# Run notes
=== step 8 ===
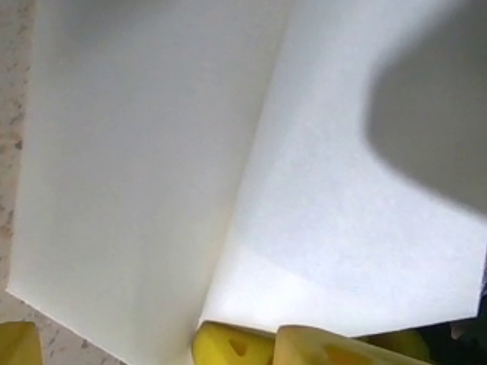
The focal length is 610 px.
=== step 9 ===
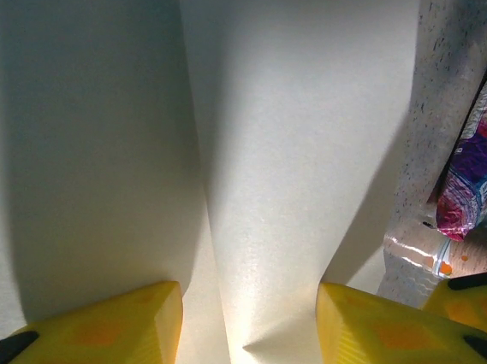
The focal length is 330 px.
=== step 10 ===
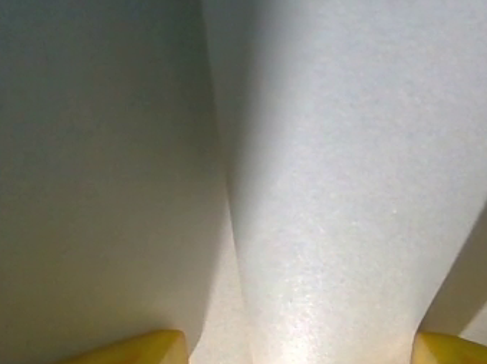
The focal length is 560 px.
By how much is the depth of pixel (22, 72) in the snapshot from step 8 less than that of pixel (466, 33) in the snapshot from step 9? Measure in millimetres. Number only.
103

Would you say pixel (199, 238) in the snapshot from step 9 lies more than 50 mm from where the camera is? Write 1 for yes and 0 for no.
1

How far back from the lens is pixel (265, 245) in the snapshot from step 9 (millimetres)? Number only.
99

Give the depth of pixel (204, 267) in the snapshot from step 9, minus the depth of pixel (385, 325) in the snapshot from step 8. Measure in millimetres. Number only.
-71

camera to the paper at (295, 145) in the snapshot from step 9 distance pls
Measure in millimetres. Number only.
91

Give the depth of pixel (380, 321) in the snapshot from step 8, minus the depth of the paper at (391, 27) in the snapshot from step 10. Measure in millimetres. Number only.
84

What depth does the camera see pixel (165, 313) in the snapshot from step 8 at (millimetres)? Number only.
169

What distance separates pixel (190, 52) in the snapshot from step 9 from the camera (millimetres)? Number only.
72

